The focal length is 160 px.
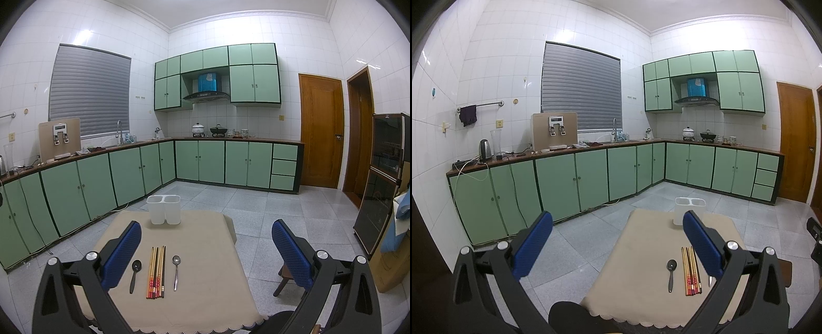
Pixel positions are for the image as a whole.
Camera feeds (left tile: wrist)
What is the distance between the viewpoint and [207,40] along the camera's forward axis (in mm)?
2693

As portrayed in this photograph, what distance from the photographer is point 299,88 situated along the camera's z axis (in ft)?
7.41

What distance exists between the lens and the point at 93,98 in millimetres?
1755

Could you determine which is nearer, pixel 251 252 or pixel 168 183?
pixel 251 252

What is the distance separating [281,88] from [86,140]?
3.22 metres

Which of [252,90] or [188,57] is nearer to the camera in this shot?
[252,90]

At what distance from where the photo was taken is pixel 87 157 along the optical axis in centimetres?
139.1

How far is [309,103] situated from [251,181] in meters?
1.76

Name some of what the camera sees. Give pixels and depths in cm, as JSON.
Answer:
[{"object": "black spoon", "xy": [136, 269], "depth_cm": 42.2}, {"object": "beige-clothed table", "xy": [206, 280], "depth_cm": 40.4}, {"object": "steel spoon", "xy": [176, 271], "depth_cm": 43.9}, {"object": "white two-compartment plastic holder", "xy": [164, 209], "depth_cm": 69.3}]

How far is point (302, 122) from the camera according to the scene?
2.39 metres

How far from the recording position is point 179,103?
2.79 meters

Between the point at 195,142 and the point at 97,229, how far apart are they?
1.98 metres

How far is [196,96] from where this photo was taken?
8.446 feet

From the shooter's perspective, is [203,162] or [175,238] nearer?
[175,238]

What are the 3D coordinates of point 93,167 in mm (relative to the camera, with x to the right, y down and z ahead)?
(-1217, -14, 1457)

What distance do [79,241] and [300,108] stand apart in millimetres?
3613

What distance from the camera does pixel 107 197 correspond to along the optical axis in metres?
1.65

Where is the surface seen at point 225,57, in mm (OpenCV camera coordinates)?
(343, -1830, 2236)
